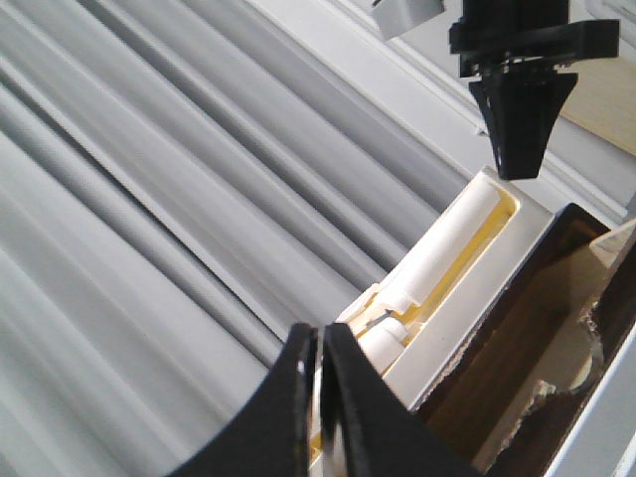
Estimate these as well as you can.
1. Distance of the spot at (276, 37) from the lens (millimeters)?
Approximately 1220 millimeters.
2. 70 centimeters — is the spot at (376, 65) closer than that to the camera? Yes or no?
No.
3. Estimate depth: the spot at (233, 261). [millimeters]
Approximately 916 millimeters.
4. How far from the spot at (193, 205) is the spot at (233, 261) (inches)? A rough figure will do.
Approximately 6 inches.
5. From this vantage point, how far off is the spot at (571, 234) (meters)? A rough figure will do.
Approximately 0.41 meters.
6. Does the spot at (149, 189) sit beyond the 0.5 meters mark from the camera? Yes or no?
Yes.
